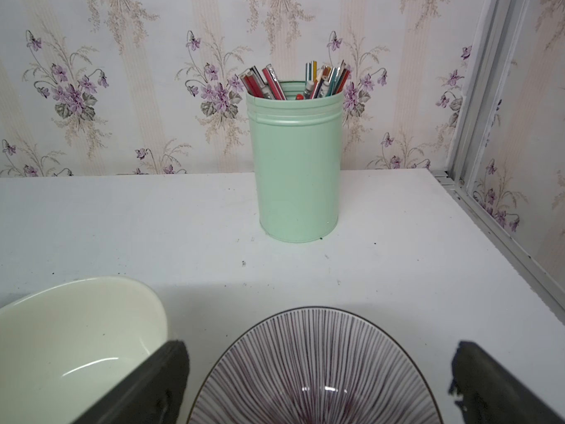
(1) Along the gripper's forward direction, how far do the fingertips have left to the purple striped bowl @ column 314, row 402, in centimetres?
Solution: 4 cm
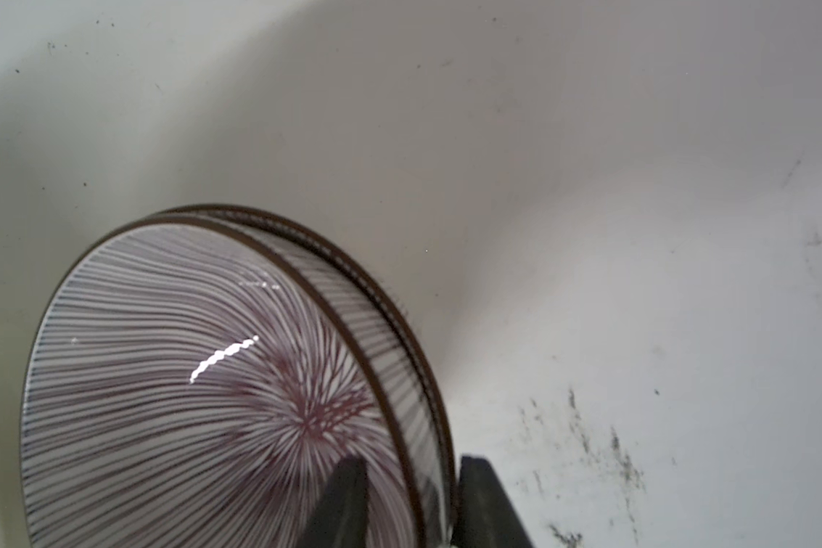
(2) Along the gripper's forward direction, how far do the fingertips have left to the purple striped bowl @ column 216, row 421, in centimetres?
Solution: 3 cm
